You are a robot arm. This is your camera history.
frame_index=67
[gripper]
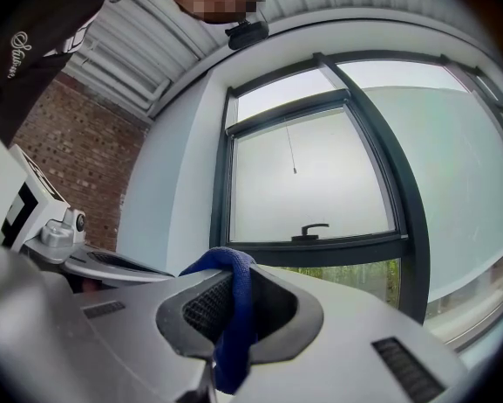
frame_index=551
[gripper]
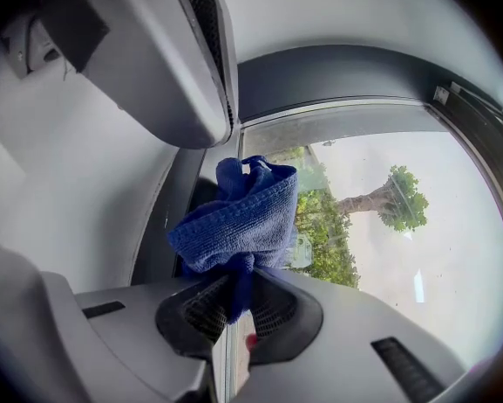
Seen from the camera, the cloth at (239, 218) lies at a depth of 74 mm.
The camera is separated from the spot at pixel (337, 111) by 242 mm.
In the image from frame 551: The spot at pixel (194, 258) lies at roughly 67 mm from the camera.
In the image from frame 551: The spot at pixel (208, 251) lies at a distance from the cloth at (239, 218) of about 25 mm.
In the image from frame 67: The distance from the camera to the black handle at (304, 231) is 558 mm.
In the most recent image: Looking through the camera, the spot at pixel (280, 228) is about 86 mm away.
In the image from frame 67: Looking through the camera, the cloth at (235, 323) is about 81 mm away.
